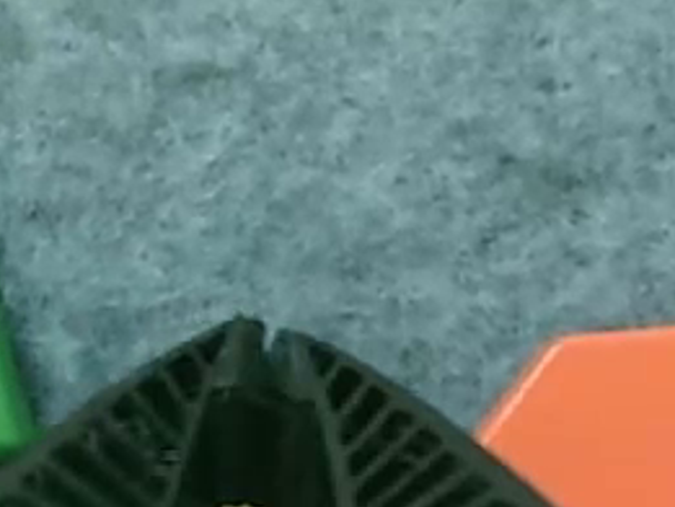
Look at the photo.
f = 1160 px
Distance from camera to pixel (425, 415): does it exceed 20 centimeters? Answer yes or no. No
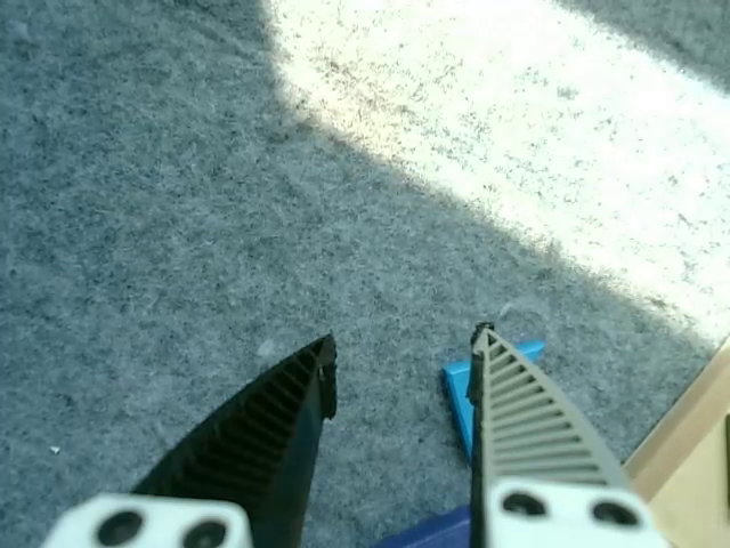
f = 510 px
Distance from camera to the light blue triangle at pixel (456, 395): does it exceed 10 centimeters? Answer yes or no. Yes
